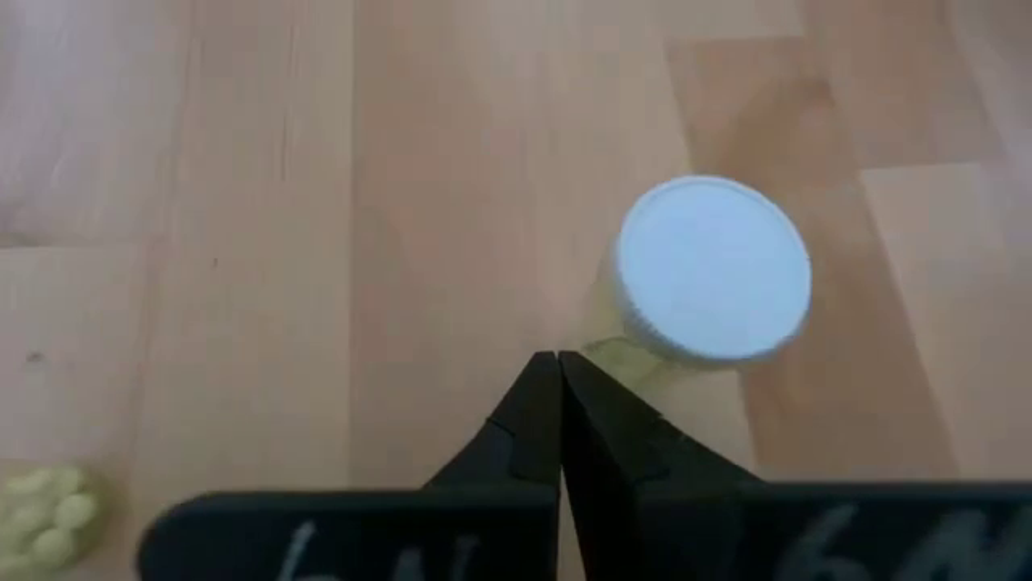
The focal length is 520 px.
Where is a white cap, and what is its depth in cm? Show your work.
Pixel: (711, 259)
Edge pixels: (615, 269), (810, 269)
Span in the image = 810 - 615 = 195 px
Physical span ~ 2.6 cm
Distance from the camera = focal length * physical span / span in the image = 520 * 2.6 / 195 = 6.9 cm
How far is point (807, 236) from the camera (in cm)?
14.0
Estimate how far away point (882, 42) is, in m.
0.16
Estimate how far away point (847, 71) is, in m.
0.16
